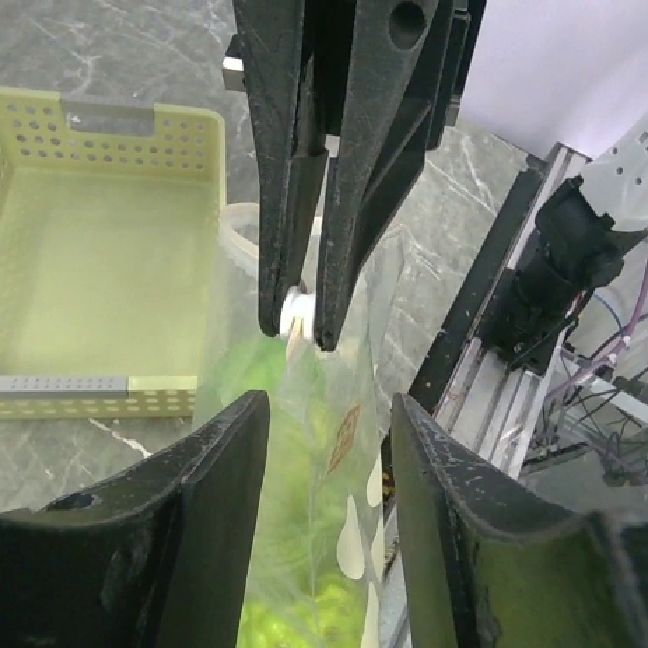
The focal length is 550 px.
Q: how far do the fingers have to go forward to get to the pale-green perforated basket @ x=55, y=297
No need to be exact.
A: Roughly 25 centimetres ahead of the tips.
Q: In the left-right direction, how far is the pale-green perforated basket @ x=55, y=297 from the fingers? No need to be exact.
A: Just about 26 centimetres left.
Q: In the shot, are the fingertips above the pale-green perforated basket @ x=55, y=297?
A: No.
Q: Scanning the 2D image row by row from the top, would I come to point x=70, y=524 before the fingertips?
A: No.
